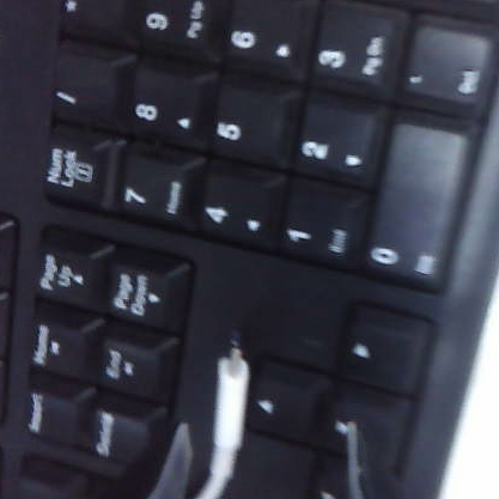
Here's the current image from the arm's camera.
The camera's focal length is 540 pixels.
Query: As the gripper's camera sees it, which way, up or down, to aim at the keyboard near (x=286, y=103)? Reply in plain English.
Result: Head up to aim at the keyboard.
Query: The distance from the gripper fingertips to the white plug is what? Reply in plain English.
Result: I'd put it at 1.0 inches.
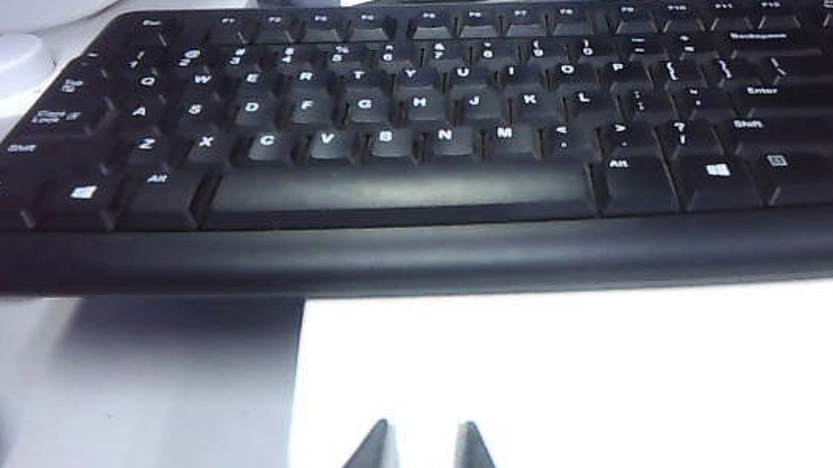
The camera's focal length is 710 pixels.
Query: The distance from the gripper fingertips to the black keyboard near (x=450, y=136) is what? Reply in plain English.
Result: I'd put it at 5.0 inches.
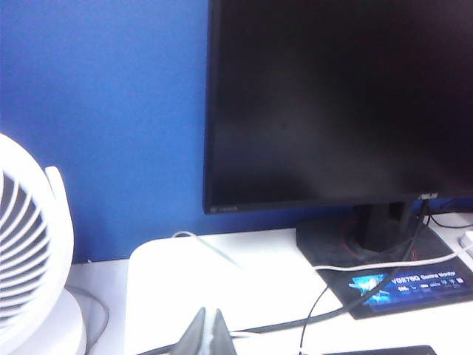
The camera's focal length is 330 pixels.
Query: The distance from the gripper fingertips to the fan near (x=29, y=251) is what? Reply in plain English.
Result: I'd put it at 10.2 inches.
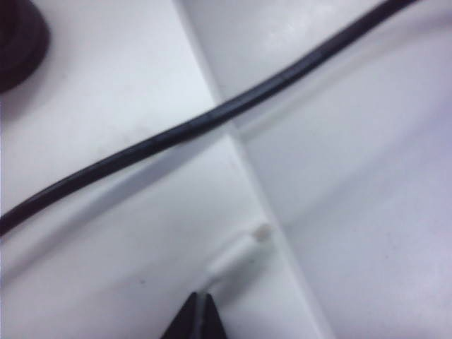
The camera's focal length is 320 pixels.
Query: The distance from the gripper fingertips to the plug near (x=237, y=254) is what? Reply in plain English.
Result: I'd put it at 0.8 inches.
